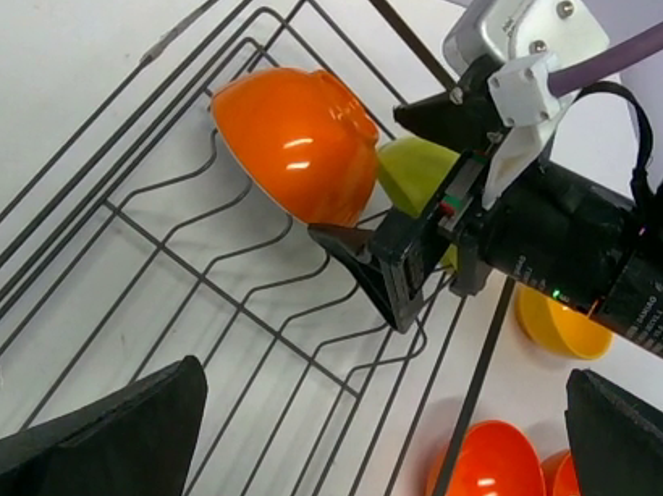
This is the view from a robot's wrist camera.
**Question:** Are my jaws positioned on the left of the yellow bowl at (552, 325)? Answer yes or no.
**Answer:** yes

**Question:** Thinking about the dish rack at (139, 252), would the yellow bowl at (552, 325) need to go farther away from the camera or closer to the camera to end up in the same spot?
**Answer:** closer

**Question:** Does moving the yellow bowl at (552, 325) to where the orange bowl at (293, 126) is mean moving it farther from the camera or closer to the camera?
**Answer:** closer

